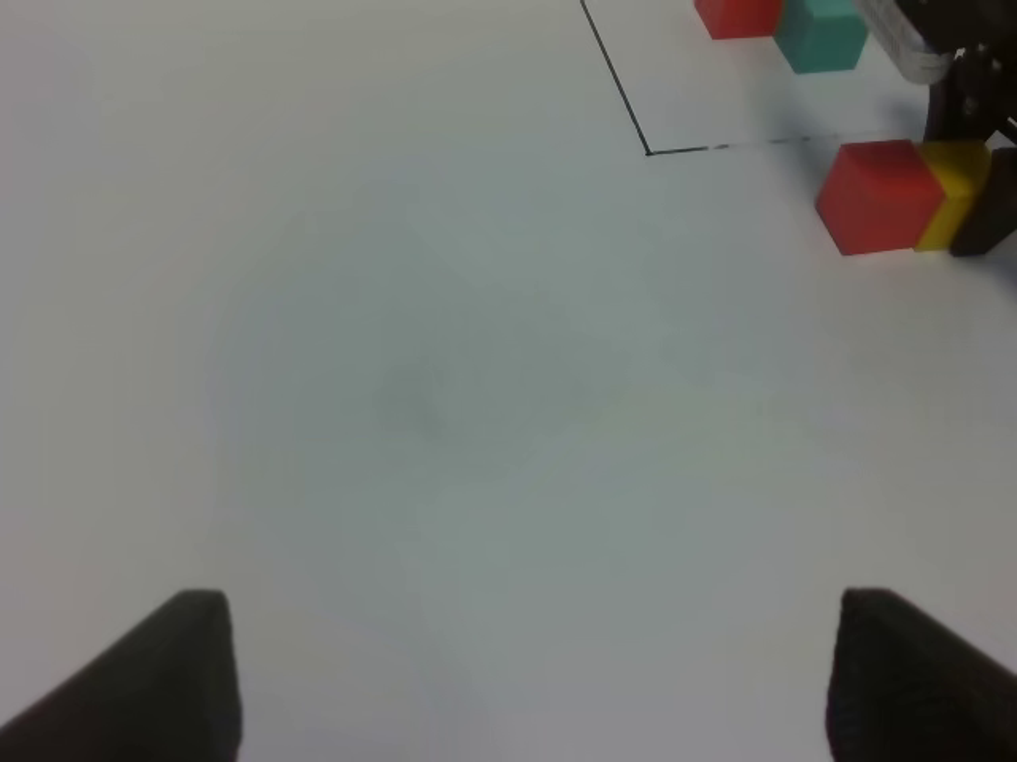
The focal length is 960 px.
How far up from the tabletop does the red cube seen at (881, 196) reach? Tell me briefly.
The red cube seen at (881, 196) stands 3.6 cm high.
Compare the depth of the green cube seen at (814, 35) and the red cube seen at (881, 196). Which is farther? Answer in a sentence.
Comparing the green cube seen at (814, 35) with the red cube seen at (881, 196), the object at greater depth is the green cube.
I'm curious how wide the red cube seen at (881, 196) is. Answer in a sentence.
The red cube seen at (881, 196) has a width of 6.1 cm.
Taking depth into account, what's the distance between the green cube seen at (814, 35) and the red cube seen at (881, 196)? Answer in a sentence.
Between the green cube seen at (814, 35) and the red cube seen at (881, 196), the distance is 14.2 cm.
